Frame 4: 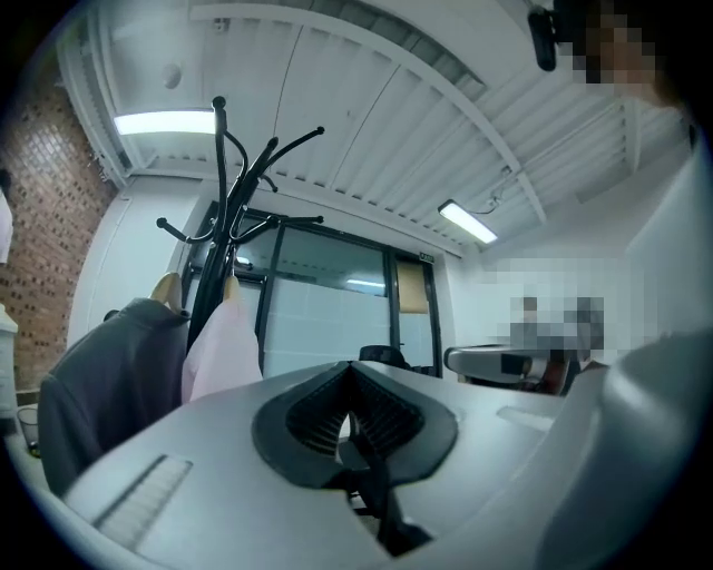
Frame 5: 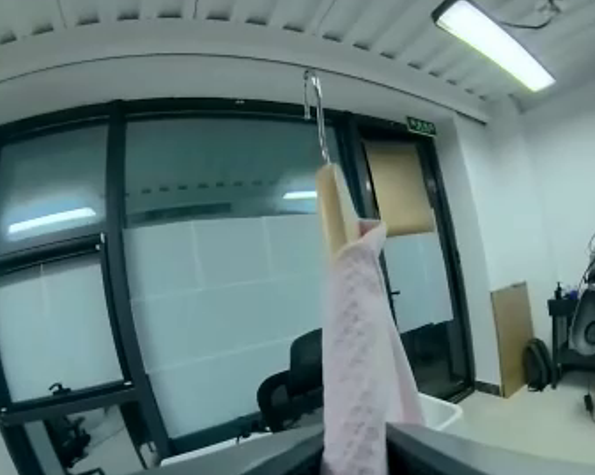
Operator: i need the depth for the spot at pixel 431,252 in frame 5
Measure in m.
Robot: Approximately 2.16m
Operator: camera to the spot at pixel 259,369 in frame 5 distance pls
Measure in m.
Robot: Approximately 1.53m
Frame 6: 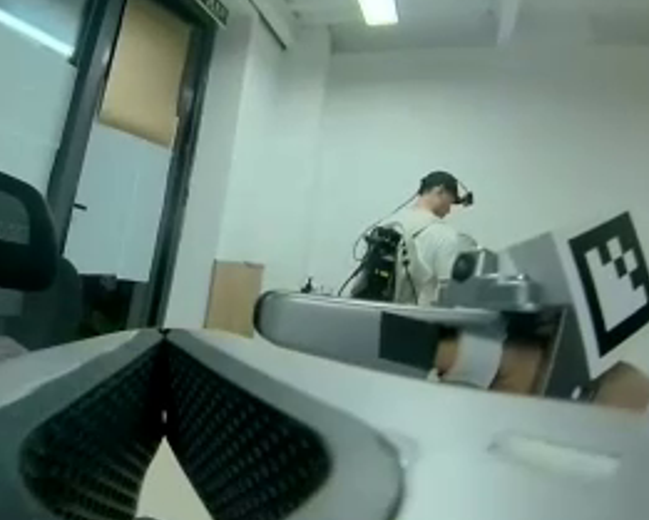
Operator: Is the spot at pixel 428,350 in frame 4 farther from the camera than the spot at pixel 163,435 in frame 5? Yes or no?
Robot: Yes
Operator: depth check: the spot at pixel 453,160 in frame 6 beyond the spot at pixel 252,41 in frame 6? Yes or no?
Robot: Yes
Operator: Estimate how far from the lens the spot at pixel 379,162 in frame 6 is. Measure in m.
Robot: Approximately 2.76m
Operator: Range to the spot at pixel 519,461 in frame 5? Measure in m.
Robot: Approximately 0.04m
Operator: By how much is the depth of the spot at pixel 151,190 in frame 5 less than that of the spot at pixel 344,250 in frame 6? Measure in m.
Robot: 1.13m
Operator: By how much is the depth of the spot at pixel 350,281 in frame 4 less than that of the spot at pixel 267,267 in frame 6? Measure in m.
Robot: 0.44m
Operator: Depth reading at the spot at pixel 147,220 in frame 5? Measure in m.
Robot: Approximately 1.61m
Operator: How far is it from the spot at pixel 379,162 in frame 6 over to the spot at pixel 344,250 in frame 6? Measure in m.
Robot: Approximately 0.66m
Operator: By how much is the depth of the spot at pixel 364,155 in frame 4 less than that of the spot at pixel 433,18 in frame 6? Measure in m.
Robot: 1.11m
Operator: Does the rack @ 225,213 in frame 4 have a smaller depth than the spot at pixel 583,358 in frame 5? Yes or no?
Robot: Yes
